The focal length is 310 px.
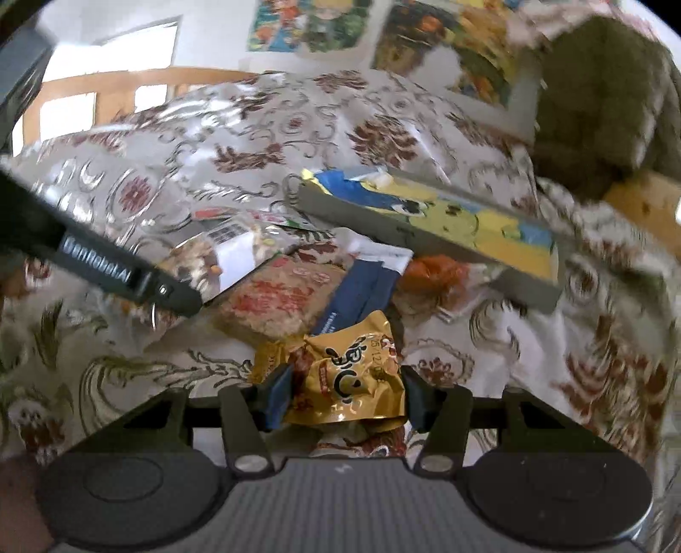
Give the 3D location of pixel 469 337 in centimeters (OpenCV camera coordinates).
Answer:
(10.4, 3.5, 24.8)

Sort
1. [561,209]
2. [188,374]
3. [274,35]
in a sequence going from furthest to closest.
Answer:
[274,35] → [561,209] → [188,374]

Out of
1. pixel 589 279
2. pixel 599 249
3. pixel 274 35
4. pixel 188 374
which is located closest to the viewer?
pixel 188 374

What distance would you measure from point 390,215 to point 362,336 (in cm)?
33.8

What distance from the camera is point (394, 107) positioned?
0.675 meters

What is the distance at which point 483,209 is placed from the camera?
19.99 inches

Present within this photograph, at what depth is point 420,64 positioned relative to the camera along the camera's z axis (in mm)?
923

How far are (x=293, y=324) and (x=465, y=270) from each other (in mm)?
155

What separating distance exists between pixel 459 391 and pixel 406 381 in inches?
1.20

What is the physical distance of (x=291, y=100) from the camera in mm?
661

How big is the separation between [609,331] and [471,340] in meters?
0.169

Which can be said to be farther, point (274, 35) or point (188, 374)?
point (274, 35)

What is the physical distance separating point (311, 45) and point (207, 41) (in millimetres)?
565

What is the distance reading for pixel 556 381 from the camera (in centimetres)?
20.7

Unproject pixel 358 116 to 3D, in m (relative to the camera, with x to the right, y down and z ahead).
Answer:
(0.031, -0.411, 0.646)

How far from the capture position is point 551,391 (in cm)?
19.9

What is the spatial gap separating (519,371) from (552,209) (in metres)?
0.496

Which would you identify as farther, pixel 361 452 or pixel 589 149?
pixel 589 149

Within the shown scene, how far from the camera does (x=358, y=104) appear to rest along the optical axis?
26.09 inches

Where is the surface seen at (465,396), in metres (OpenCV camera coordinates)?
(0.035, 0.030, 0.084)

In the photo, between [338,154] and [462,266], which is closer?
[462,266]

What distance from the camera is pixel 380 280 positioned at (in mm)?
240

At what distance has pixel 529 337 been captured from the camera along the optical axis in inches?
10.08
